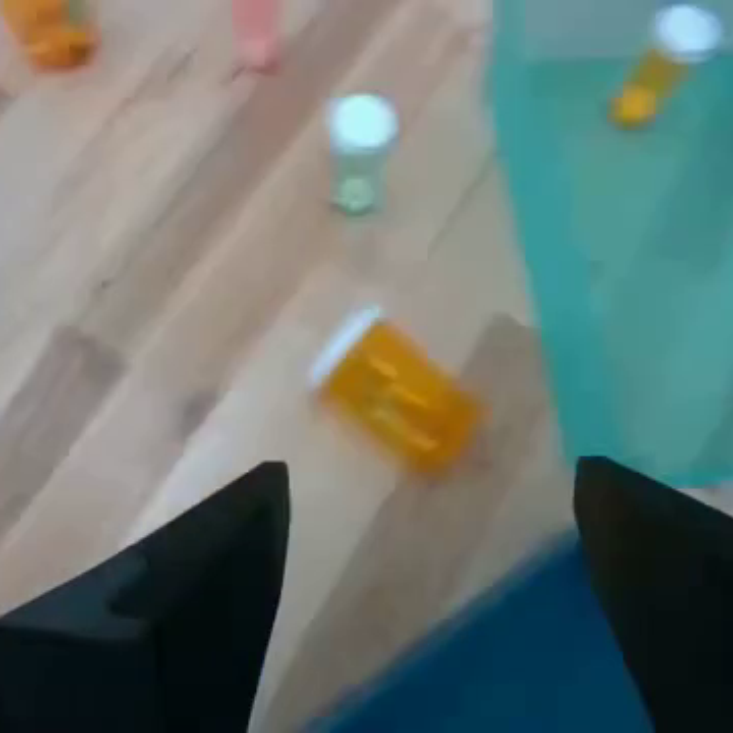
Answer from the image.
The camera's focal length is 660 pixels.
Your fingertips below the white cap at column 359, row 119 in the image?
Yes.

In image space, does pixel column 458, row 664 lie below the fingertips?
Yes.

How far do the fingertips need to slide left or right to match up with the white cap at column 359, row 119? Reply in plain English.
The TCP must translate sideways to align with the white cap at column 359, row 119, by 15mm to the left.

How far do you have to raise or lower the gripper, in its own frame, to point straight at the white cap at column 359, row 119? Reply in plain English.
On the wrist cam picture, the white cap at column 359, row 119 is away from where the fingers aim, vertically, by 61mm up.

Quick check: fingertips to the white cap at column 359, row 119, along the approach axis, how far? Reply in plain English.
The axial distance from the jaws to the white cap at column 359, row 119 is 203mm.

